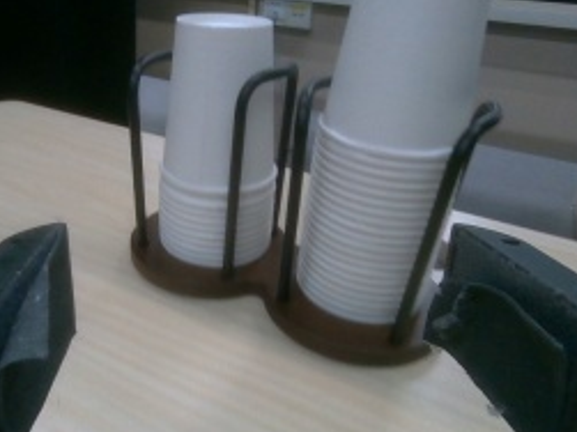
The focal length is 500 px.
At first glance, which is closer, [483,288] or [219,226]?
[483,288]

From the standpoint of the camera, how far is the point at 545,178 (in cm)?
232.4

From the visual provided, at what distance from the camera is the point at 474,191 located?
2.128m

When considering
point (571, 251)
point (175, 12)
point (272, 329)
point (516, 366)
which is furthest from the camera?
point (175, 12)

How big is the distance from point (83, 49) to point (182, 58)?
1286 mm

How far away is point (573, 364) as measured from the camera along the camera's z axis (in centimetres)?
7.4

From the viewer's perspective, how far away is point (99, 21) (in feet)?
4.346

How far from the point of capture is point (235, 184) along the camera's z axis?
0.271m

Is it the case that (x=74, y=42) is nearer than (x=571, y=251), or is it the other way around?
(x=571, y=251)

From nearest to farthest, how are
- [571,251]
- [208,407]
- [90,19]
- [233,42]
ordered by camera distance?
[208,407]
[233,42]
[571,251]
[90,19]

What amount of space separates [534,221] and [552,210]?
0.167 metres

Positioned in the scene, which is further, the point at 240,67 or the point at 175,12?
the point at 175,12

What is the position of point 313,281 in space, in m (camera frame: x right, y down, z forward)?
(0.013, 0.037, 0.284)

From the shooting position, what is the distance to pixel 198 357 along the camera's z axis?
0.256 metres

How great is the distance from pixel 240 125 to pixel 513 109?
1.495 meters

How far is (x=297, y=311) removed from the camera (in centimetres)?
28.2

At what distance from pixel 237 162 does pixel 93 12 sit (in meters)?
1.288

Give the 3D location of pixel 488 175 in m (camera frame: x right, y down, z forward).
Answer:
(0.845, -0.173, 2.308)

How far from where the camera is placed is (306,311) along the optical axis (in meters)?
0.282

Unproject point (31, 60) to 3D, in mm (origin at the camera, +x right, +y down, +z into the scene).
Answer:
(-725, -440, 1314)

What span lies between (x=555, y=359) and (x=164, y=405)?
19.0 centimetres

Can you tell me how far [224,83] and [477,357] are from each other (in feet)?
0.671

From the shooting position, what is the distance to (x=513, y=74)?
152.6 centimetres
